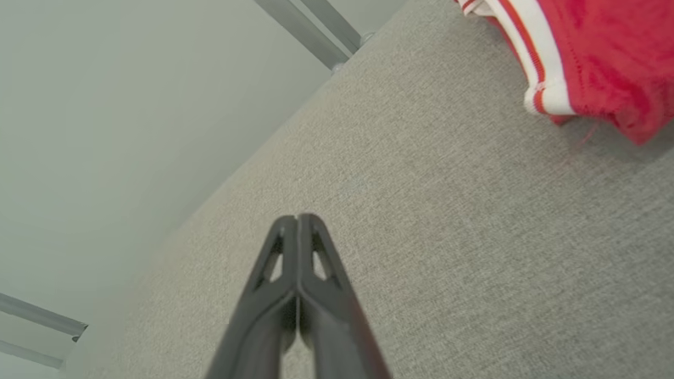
Please tell me the depth of pixel (437,264) as seen from the camera.
[1] 0.34 m [2] 0.56 m [3] 0.21 m
3

Please tell me the depth of pixel (615,337) as seen from the camera.
[1] 0.15 m [2] 0.27 m
1

Please tell me the depth of pixel (231,246) as seen from the camera.
[1] 0.13 m [2] 0.22 m [3] 0.61 m [4] 0.36 m
4

Please tell me the depth of pixel (348,3) as seen from the camera.
[1] 0.68 m [2] 3.03 m [3] 1.43 m
1

Please tell me the depth of pixel (17,148) as seen from the camera.
[1] 0.72 m [2] 1.30 m
1

Please tell me the depth of pixel (498,290) as seen from the camera.
[1] 1.70 m [2] 0.39 m [3] 0.81 m [4] 0.18 m
4

At what distance from the camera does pixel (91,134) appear?
[1] 0.74 m [2] 0.46 m
1

